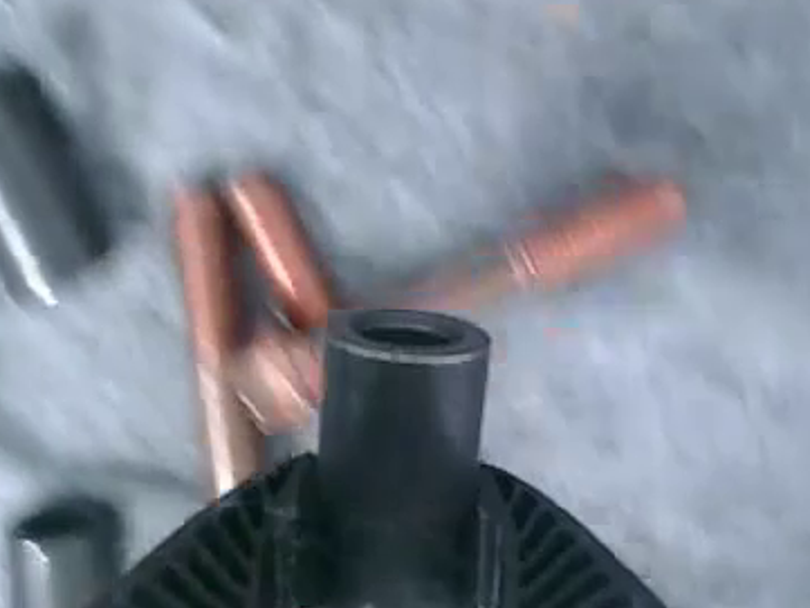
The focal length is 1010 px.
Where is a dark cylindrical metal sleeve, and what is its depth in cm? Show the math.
Position in the image: (398, 463)
Edge pixels: (317, 473), (476, 486)
Size in the image = sqrt((476 - 317)^2 + (486 - 473)^2) = 160 px
True size: about 1.8 cm
Depth = focal length * true size / size in the image = 1010 * 1.8 / 160 = 11.4 cm
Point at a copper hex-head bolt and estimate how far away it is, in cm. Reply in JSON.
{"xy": [618, 225], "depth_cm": 16.0}
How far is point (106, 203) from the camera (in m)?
0.17
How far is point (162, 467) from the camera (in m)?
0.18
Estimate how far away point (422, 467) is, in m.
0.11
